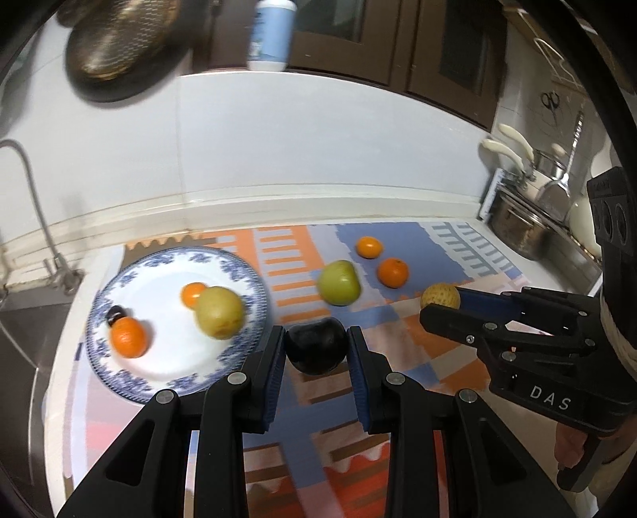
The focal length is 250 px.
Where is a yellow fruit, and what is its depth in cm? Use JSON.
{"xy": [441, 294], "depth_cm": 14.5}
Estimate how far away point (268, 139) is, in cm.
32.2
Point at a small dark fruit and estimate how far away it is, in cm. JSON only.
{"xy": [315, 346], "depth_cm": 10.4}
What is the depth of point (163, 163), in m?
0.28
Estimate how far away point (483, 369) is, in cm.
21.6
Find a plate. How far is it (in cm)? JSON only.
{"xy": [184, 360], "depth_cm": 19.1}
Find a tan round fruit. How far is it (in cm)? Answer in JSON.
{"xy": [219, 312], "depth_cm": 19.7}
